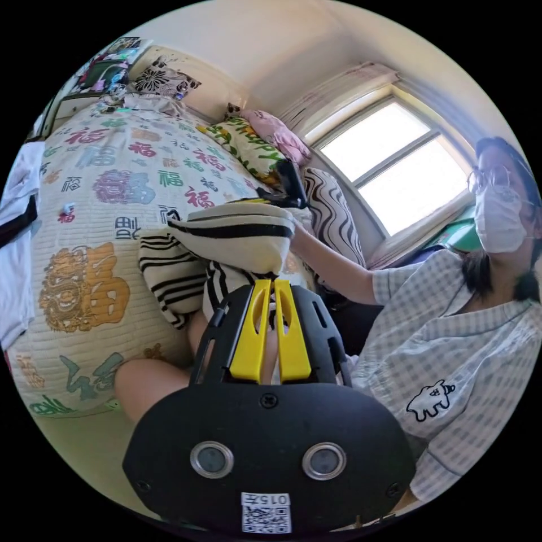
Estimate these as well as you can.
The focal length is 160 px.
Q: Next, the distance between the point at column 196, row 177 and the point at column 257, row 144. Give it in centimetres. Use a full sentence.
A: A straight line from the point at column 196, row 177 to the point at column 257, row 144 would be 94.0 cm long.
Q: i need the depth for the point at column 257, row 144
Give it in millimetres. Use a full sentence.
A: In camera coordinates, the point at column 257, row 144 has a depth of 1108 mm.
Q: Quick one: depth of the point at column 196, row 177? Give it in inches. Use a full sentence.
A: Seen from the camera, the point at column 196, row 177 lies at a depth of 21.8 in.
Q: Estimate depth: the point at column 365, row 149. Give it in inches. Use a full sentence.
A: The point at column 365, row 149 appears at a camera distance of 52.0 in.
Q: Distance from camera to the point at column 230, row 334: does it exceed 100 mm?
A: no
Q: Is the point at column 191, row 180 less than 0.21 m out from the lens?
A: no
